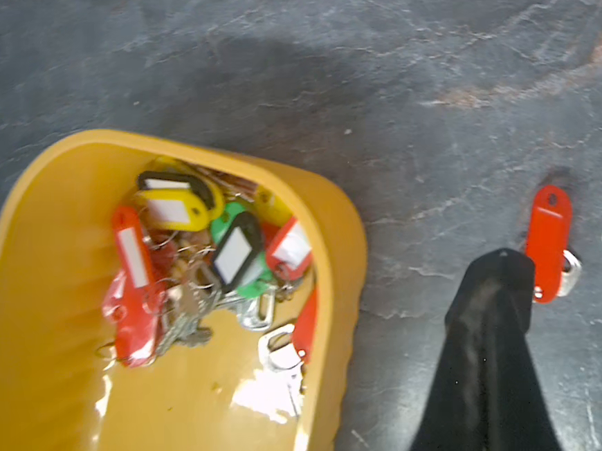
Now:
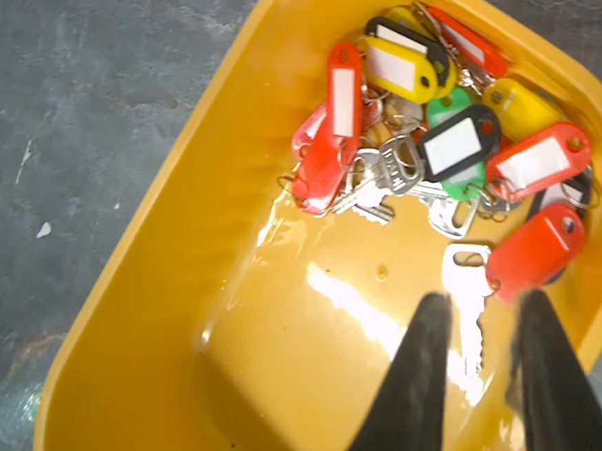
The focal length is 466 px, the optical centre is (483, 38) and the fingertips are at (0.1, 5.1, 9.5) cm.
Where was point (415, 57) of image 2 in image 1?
[182, 195]
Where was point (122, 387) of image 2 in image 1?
out of view
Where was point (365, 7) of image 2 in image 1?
[126, 171]
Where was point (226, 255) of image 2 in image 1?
[70, 441]
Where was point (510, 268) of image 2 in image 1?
[305, 334]
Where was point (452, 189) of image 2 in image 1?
[246, 290]
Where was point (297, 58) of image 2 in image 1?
[77, 238]
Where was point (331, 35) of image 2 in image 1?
[107, 204]
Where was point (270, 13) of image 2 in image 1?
[17, 216]
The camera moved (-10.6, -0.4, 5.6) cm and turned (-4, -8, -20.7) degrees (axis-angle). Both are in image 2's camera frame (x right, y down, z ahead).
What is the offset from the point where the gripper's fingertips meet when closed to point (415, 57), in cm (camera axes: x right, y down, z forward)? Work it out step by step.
In image 1: (182, 195)
Lens distortion: small
Without the rotation = (182, 195) rotated by (4, 8, 20.7) degrees = (243, 55)
Disparity in x = 243 - 415 = -172 px
Pixels from centre = 243 - 483 = -240 px
Depth = (focal length * move right - pixels from centre * move ahead) / disparity = (466 * (-10.6) - (-240) * 5.6) / (-172) = (-4939.6 - (-1344)) / (-172) = -3595.6 / (-172) = 20.9 cm
Right of the camera = (x - centre x) * depth / focal length = (415 - 483) * 20.9 / 466 = -3.0 cm
Down from the camera = (y - centre y) * depth / focal length = (57 - 38) * 20.9 / 466 = 0.9 cm
Offset = (right, down, depth) - fingertips = (-3.0, 0.9, 20.9) - (0.1, 5.1, 9.5) = (-3.1, -4.2, 11.4) cm
Between the fingers? no
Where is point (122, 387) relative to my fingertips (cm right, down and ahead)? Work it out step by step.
In image 1: out of view, so can't triangulate
Depth ≈ 20.0 cm
Right of the camera ≈ -15.5 cm
Down from the camera ≈ 14.1 cm
Offset = (right, down, depth) - fingertips = (-15.5, 14.1, 20.0) - (0.1, 5.1, 9.5) = (-15.6, 9.0, 10.5) cm
Between the fingers? no
